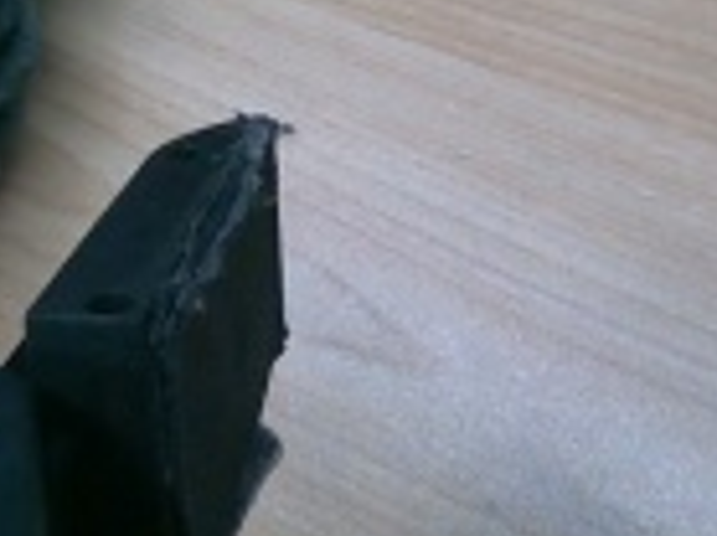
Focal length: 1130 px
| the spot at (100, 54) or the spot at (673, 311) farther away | The spot at (100, 54). |
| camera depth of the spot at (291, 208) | 15.7 cm. |
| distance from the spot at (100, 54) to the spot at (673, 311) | 9.6 cm. |
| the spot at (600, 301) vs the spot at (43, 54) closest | The spot at (600, 301). |
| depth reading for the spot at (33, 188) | 16.3 cm. |
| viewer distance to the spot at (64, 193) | 16.2 cm. |
